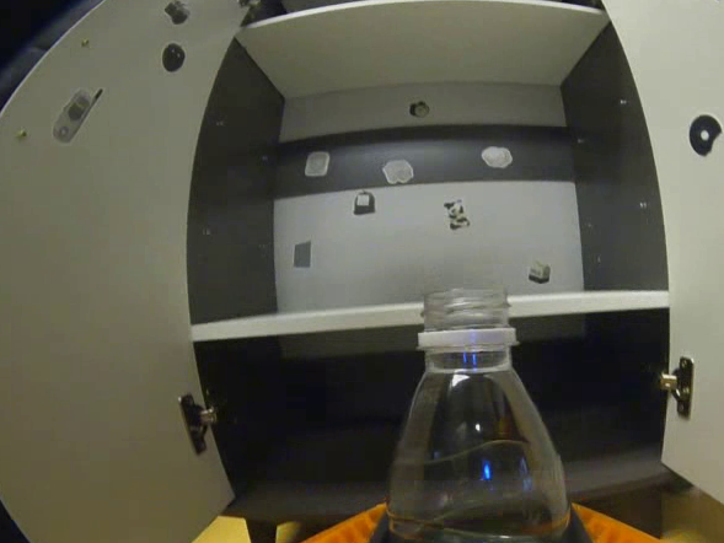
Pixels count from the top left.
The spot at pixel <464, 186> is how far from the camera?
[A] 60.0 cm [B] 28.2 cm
[A]
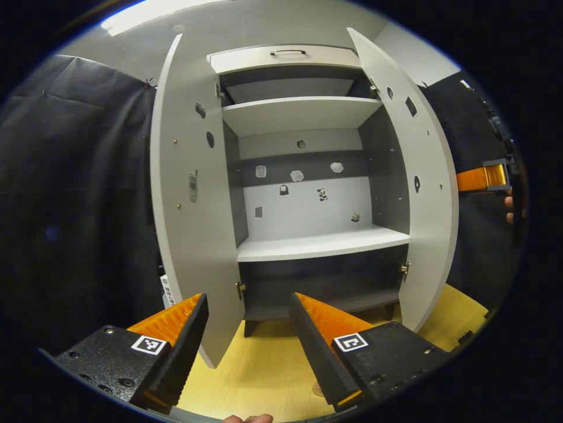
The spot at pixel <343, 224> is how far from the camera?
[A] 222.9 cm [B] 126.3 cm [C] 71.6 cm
[C]
